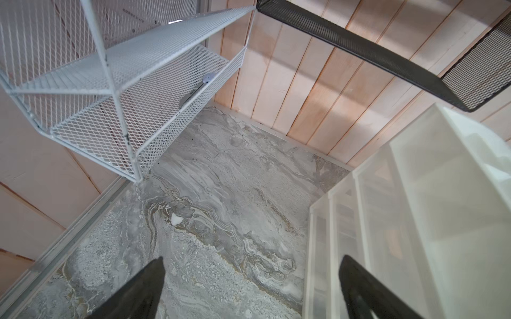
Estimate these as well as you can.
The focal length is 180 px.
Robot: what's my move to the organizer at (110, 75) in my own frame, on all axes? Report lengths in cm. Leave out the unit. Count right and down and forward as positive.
-8.0, -8.4, +5.0

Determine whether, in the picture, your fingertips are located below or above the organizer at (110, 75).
below

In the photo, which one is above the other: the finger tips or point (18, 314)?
the finger tips

